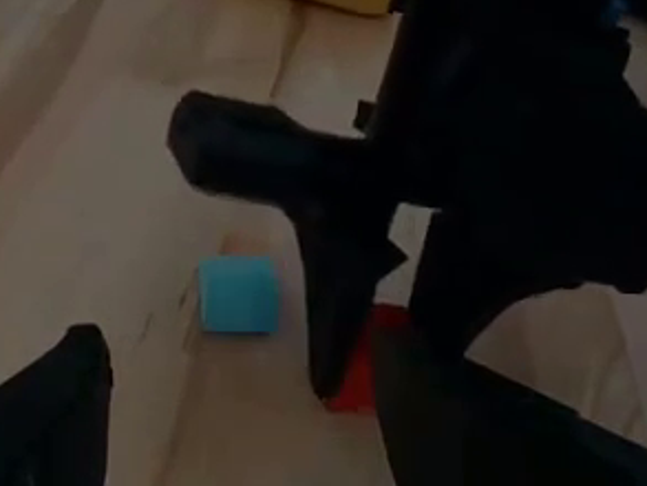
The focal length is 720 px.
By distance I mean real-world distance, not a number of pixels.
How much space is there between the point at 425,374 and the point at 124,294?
21.3 centimetres

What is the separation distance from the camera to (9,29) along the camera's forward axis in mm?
394

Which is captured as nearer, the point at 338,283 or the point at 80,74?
the point at 338,283

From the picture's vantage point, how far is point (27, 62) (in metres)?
0.376

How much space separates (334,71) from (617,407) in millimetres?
245

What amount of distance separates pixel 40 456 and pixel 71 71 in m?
0.356

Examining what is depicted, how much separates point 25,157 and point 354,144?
186 mm

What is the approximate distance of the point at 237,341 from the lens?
0.284m

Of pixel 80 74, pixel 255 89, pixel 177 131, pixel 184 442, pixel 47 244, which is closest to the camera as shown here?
pixel 177 131

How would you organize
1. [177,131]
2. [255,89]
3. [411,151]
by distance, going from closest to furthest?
[177,131]
[411,151]
[255,89]

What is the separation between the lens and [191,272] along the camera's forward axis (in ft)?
0.993

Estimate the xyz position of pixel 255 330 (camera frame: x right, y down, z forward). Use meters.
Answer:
(-0.028, 0.035, 0.286)

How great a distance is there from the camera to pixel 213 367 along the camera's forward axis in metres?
0.272

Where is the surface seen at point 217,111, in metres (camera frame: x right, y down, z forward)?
(-0.029, -0.035, 0.190)

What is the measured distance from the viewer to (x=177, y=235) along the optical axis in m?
0.316

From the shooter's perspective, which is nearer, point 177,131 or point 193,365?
point 177,131

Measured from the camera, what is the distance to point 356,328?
247 millimetres

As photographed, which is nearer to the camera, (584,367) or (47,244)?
(47,244)

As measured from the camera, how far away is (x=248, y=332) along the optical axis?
0.289m

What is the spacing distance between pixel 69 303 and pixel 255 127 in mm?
129

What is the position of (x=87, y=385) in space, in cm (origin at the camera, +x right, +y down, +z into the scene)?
(-2.8, 1.7, 8.2)

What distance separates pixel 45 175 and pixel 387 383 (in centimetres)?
26.0

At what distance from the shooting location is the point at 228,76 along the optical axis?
0.417 m
